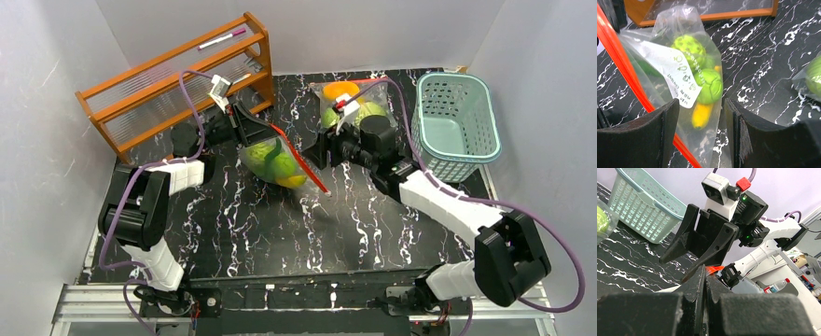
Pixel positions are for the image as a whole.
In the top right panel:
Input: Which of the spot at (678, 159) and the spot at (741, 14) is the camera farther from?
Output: The spot at (741, 14), it's more distant.
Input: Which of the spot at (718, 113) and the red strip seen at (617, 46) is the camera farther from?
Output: The spot at (718, 113), it's more distant.
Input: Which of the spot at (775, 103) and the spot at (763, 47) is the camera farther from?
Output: The spot at (763, 47), it's more distant.
